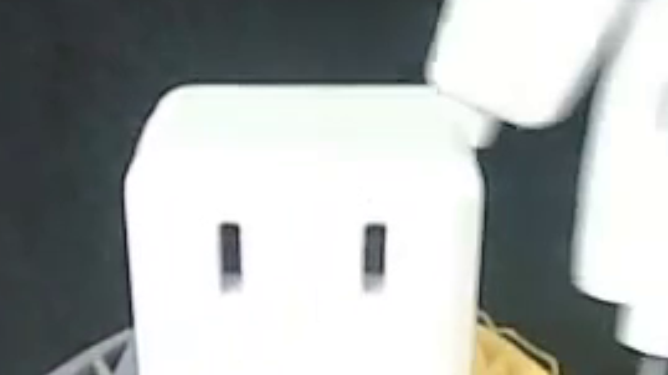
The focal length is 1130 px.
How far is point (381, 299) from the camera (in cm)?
10.1
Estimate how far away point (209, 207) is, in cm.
9.9
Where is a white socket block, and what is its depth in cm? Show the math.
Position in the image: (304, 219)
Endpoints: (138, 356), (471, 360)
Span in pixels = √((471 - 138)² + (360 - 356)²) = 333 px
True span ≈ 3.1 cm
Depth = focal length · true span / span in pixels = 1130 · 3.1 / 333 = 10.5 cm
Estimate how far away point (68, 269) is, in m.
0.198
